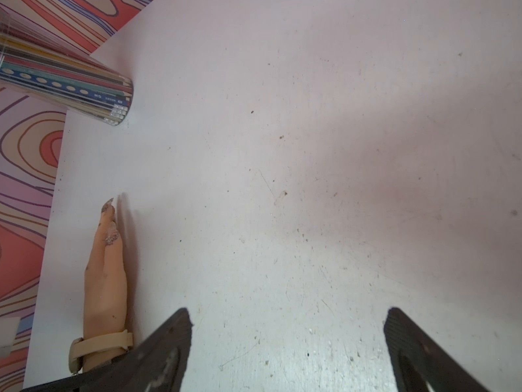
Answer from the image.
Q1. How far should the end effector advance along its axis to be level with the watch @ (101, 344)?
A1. 8.8 cm.

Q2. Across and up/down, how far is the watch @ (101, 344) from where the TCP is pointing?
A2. The move is 21.9 cm to the left and 16.5 cm down.

